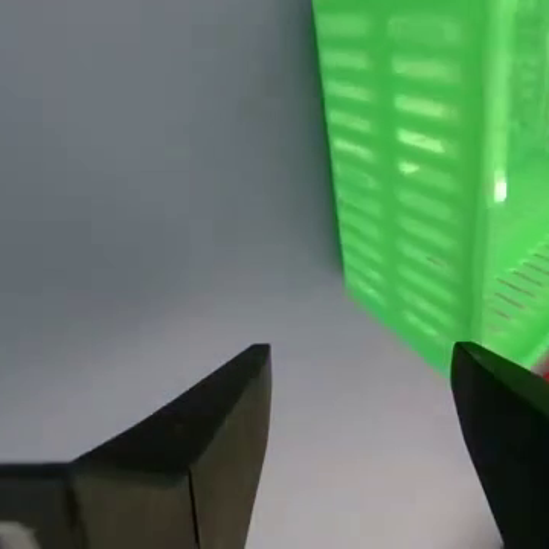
**Question:** Where do I need to move, side to side and up and down, to be pointing at the green basket at 444,147? In cm, please. A rough figure will do.
**Answer:** Right: 2 cm, then up: 4 cm.

**Question:** What is the distance between the camera and the green basket at 444,147? In cm, please. A rough figure will do.
**Answer:** 12 cm.

